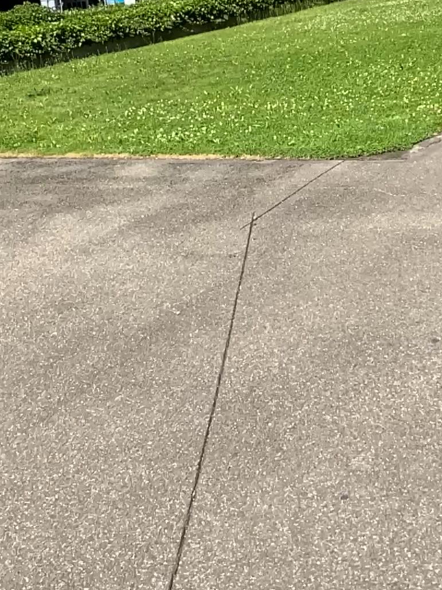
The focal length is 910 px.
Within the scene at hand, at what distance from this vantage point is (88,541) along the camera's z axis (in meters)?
2.51

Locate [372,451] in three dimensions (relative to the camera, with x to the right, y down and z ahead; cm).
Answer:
(44, 45, 271)

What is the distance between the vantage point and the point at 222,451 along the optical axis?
111 inches

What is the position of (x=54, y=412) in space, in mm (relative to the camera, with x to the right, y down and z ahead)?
(-574, 402, 3233)

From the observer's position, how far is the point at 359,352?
3.33m

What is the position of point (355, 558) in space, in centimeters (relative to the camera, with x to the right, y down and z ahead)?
(32, 63, 227)

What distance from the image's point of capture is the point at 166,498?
2.63 meters

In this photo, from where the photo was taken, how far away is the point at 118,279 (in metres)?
4.47

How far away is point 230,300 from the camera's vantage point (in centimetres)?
399

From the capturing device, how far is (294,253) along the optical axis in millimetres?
4505

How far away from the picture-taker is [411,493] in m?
2.48

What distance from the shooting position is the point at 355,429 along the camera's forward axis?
2831 millimetres
